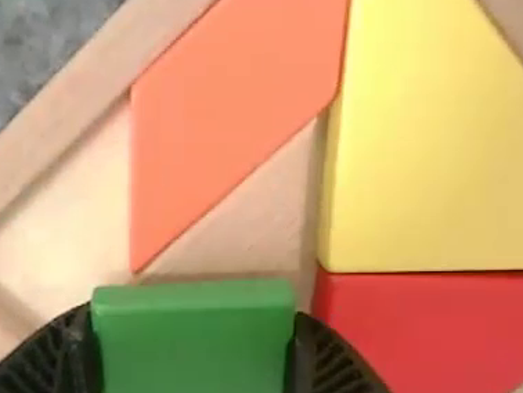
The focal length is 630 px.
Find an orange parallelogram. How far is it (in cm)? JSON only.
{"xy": [238, 78], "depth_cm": 10.8}
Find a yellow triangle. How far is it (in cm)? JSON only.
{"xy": [439, 132], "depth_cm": 11.3}
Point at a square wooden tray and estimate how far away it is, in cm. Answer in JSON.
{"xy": [17, 193], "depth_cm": 11.5}
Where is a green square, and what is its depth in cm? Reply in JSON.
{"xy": [193, 368], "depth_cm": 11.5}
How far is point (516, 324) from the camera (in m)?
0.127
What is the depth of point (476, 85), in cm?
11.0
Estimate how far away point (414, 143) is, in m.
0.113
